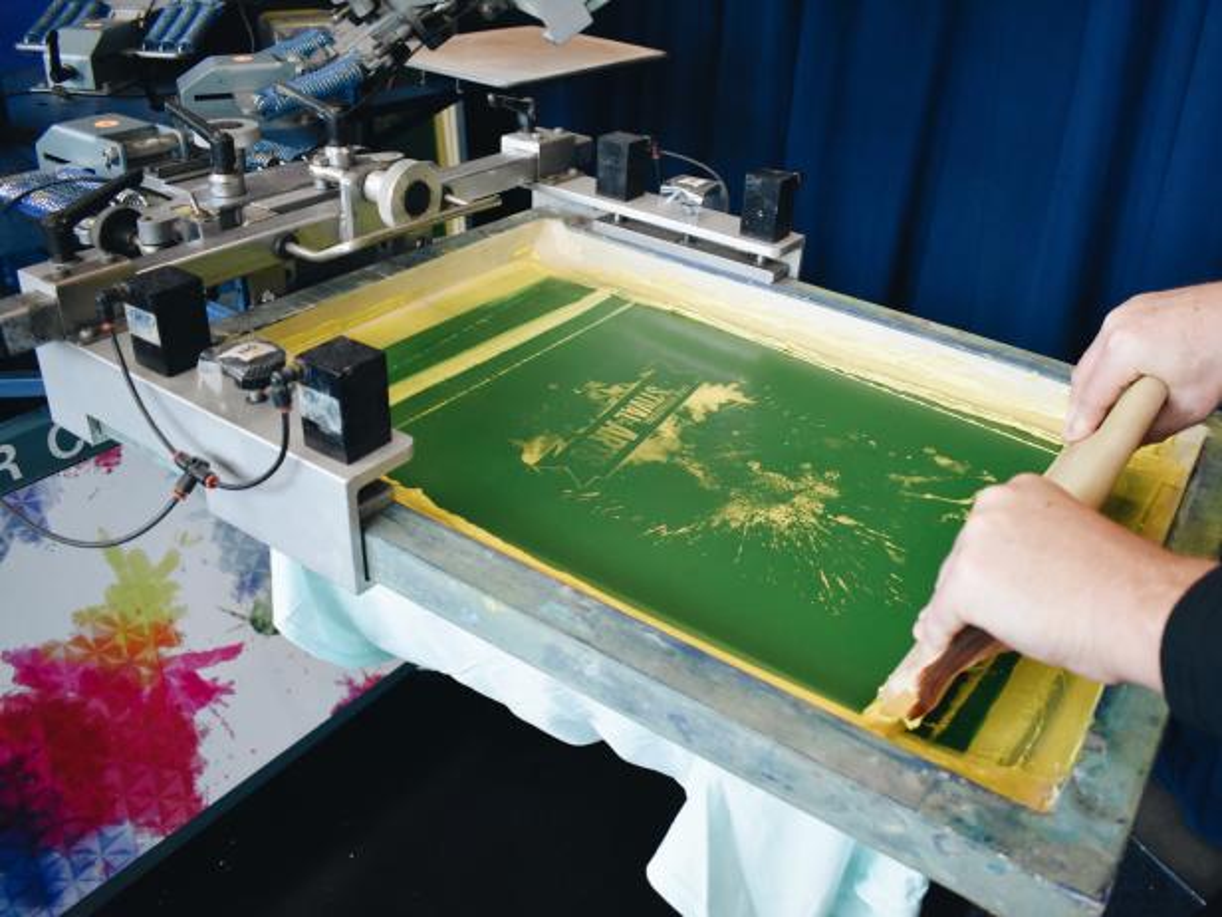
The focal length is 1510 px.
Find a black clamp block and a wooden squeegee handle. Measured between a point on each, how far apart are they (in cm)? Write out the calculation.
Black clamp block: pixel (344, 399), depth ≈ 93.1 cm
Wooden squeegee handle: pixel (1084, 487), depth ≈ 95.9 cm
Gap across the image ≈ 46.7 cm
Depth gap = 95.9 − 93.1 = 2.8 cm
Total distance = √(gap across the image² + depth gap²) = √(46.7² + 2.8²) = 46.8 cm
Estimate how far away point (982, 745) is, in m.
0.910
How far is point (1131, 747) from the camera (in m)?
0.867
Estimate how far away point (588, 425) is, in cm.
119.2
